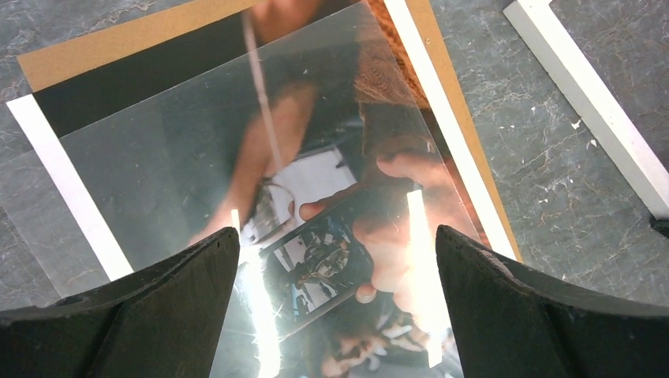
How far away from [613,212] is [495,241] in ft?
0.418

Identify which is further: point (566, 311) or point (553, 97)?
point (553, 97)

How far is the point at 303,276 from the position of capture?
0.274 metres

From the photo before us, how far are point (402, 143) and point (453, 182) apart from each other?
0.055m

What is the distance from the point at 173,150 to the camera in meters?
0.257

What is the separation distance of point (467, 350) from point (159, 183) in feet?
0.777

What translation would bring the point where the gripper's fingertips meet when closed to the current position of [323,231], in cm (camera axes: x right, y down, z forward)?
(-1.1, 1.5, 12.6)

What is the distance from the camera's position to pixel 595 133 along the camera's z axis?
0.313m

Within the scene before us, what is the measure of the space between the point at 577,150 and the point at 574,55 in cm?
8.4

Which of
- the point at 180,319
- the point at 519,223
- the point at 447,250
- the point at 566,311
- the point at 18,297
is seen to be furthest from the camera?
the point at 519,223

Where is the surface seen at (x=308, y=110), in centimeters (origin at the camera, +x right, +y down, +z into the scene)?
(-2.5, -6.3, 27.1)

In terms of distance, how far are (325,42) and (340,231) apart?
152 millimetres

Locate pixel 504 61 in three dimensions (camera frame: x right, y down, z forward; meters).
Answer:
(0.145, -0.114, 0.298)

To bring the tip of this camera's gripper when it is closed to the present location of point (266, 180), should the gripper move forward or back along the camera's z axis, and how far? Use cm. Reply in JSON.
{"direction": "forward", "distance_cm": 11.8}

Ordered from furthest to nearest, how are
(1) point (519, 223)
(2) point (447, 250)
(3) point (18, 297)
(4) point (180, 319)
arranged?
(1) point (519, 223) → (3) point (18, 297) → (2) point (447, 250) → (4) point (180, 319)

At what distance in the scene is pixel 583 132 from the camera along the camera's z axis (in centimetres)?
31.3

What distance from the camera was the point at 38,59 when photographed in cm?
24.0

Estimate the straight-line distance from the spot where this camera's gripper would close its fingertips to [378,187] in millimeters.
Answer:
140

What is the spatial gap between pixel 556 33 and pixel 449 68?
0.095m

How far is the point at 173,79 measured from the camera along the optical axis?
0.253m

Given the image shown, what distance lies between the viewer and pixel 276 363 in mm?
272

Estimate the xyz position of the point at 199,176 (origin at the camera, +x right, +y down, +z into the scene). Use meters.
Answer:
(-0.108, -0.010, 0.260)

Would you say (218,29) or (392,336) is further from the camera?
(392,336)

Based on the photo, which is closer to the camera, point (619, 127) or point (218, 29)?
point (218, 29)

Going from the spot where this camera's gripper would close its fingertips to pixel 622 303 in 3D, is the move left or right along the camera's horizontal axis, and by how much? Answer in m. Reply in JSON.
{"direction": "right", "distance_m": 0.059}

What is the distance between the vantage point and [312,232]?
0.900ft

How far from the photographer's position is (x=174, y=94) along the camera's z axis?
25.5cm
